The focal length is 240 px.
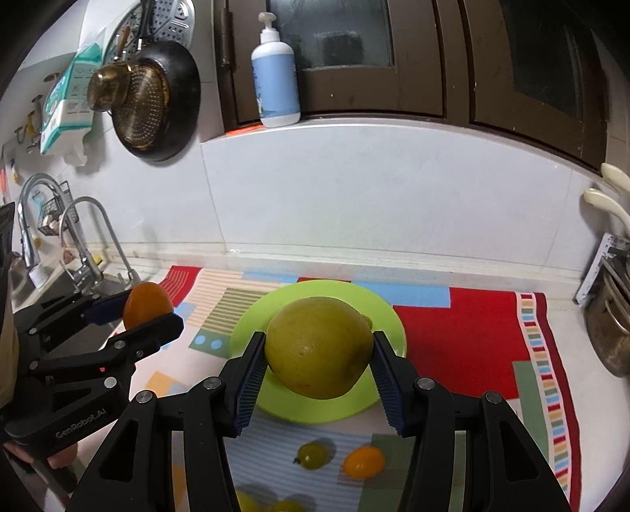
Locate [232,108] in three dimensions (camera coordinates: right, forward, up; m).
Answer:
(-0.148, 0.329, 0.278)

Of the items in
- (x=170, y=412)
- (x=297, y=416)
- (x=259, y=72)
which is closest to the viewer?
(x=170, y=412)

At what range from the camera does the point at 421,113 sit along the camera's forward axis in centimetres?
27.9

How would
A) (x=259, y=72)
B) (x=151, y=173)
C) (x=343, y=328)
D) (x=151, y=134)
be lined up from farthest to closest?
(x=151, y=173), (x=151, y=134), (x=259, y=72), (x=343, y=328)

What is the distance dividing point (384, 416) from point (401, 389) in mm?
186

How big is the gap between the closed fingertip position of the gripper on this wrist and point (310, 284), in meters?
0.244

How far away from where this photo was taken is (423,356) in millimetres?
268

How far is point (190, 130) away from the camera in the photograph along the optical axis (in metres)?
0.290

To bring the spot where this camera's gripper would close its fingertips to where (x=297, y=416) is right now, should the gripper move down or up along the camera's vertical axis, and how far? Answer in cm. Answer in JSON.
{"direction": "down", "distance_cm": 10.7}

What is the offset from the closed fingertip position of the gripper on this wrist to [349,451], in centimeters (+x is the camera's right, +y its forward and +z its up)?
(2.9, 5.8, -14.1)

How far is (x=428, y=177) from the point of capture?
27.7 centimetres

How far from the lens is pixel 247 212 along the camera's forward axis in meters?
0.374

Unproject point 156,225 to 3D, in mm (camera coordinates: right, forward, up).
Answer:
(-355, 438, 99)

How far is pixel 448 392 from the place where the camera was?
67 mm

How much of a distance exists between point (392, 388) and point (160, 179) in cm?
48.4

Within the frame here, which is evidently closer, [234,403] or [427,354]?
[234,403]

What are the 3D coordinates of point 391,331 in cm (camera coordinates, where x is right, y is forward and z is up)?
(9.1, 28.8, -7.5)

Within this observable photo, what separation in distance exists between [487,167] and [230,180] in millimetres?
375

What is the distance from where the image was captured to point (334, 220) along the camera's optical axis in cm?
35.0

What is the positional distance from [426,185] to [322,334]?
275mm

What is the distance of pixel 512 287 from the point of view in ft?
1.021

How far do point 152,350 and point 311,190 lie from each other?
0.284 m

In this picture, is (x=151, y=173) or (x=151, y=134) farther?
(x=151, y=173)

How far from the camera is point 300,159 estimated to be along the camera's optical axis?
304mm

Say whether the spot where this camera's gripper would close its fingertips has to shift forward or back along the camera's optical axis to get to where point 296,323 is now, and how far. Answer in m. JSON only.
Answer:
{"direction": "back", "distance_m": 0.031}

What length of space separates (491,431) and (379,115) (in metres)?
0.371

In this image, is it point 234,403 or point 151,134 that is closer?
point 234,403
